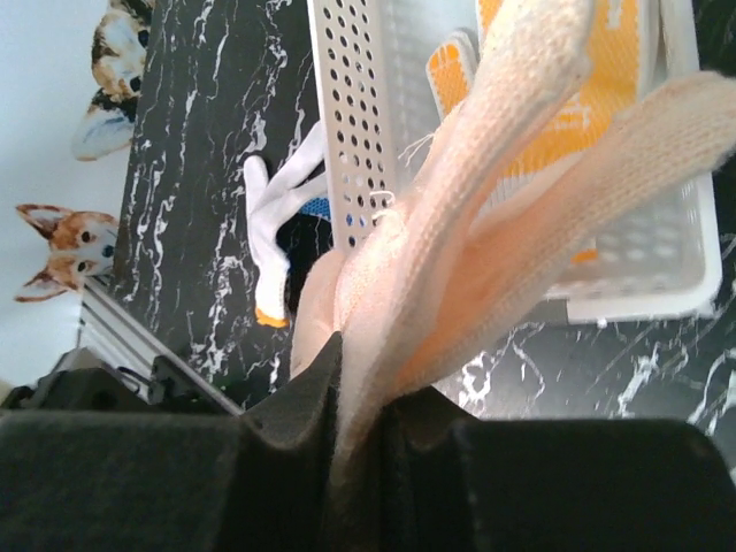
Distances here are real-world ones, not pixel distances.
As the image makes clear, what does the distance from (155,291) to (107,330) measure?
0.477ft

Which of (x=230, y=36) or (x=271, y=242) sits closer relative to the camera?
(x=271, y=242)

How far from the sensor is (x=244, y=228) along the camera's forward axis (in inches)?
19.05

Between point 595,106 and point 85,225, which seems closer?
point 595,106

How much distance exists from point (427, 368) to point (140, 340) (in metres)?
0.617

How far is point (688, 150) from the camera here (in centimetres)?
8.5

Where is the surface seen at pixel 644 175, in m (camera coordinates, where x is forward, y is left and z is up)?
(0.088, -0.054, 0.021)

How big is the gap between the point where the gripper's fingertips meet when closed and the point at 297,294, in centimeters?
30.4

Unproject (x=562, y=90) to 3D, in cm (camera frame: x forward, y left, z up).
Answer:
(8.1, -3.5, 3.4)

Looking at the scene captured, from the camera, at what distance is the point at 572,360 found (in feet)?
1.011

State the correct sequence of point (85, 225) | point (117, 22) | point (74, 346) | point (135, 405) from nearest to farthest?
point (135, 405), point (117, 22), point (85, 225), point (74, 346)

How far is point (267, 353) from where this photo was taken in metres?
0.478

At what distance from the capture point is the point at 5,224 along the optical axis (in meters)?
0.579

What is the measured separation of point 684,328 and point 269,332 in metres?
0.359

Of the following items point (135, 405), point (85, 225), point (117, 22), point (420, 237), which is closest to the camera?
point (420, 237)

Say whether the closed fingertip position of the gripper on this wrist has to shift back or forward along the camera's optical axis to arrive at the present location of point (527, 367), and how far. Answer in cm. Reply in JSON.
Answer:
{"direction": "forward", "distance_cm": 17.6}

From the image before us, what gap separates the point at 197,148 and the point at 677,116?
520mm

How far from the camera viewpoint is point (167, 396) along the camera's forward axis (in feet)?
1.840

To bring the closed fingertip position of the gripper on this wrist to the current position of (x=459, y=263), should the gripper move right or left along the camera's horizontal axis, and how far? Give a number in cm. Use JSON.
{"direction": "right", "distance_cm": 2.2}

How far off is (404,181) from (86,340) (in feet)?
1.982

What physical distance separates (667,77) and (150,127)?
1.824 ft

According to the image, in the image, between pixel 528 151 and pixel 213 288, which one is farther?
pixel 213 288

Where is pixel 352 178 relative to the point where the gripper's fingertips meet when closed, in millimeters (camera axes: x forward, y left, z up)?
(176, 9, 93)

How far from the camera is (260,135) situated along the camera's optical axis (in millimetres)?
461

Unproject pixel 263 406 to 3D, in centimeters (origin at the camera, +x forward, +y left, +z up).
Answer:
(8.5, 2.0, -2.4)

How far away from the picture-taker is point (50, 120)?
1.874ft

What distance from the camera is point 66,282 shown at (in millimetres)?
671
